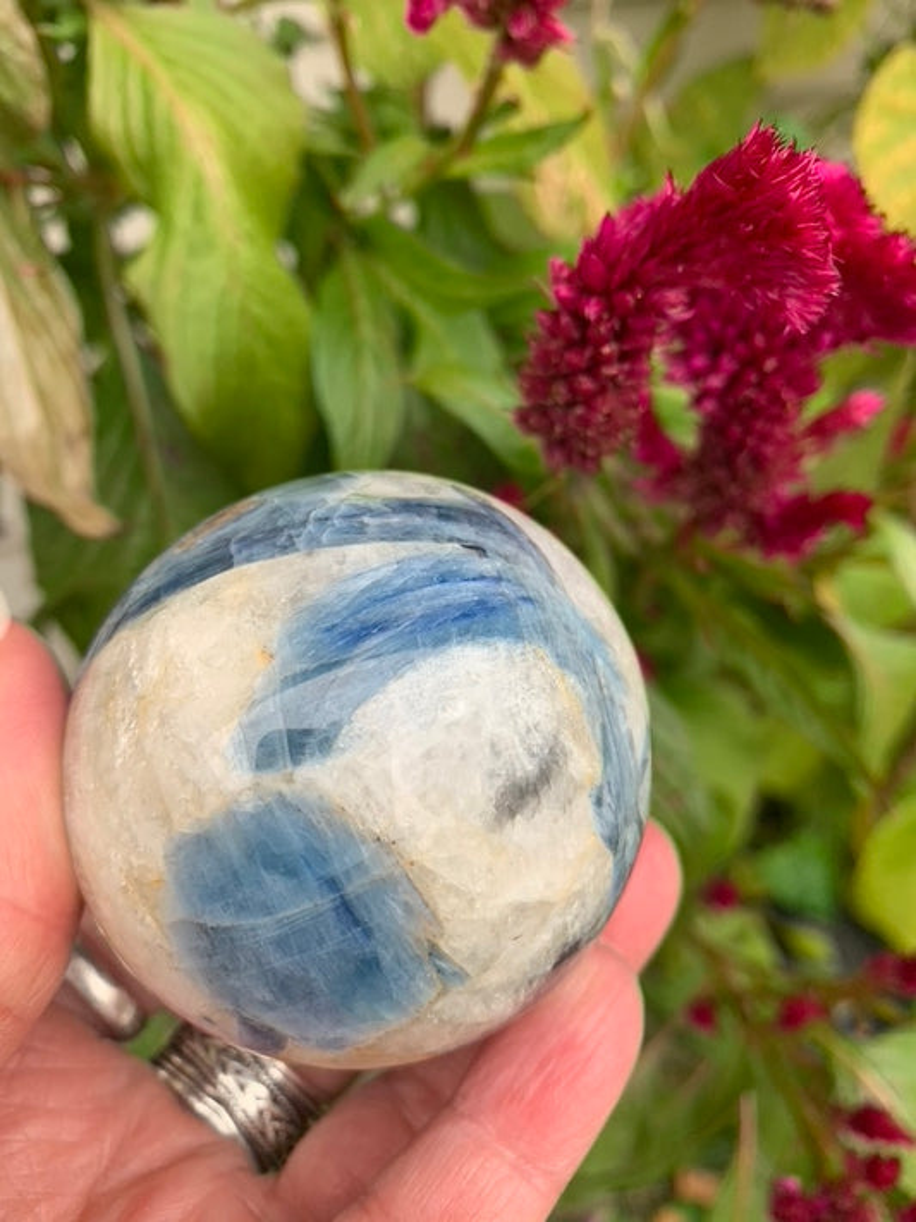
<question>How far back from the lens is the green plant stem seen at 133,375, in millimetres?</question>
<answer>282 millimetres</answer>
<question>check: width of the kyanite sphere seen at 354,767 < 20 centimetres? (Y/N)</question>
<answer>Y</answer>
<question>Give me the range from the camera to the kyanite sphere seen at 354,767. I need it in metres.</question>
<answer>0.183 metres</answer>
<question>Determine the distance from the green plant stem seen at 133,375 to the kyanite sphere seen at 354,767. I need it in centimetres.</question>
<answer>12.4 centimetres</answer>
